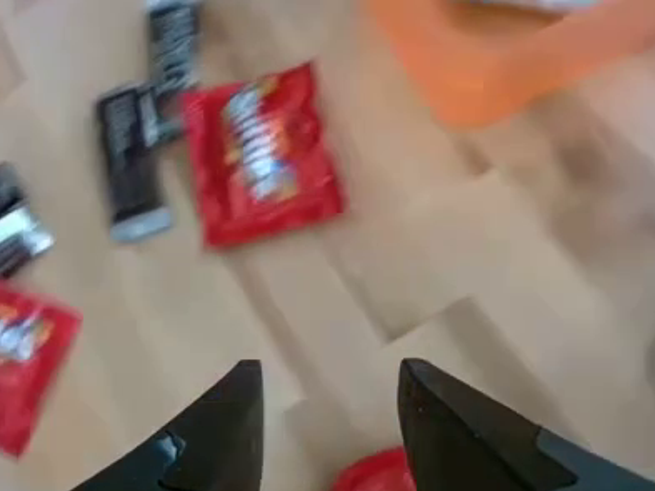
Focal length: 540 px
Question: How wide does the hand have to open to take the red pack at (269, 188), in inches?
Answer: 2.5

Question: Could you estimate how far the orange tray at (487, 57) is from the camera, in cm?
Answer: 19.7

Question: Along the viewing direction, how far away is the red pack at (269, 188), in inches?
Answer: 10.1

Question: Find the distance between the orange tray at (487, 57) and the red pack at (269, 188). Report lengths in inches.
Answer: 4.2

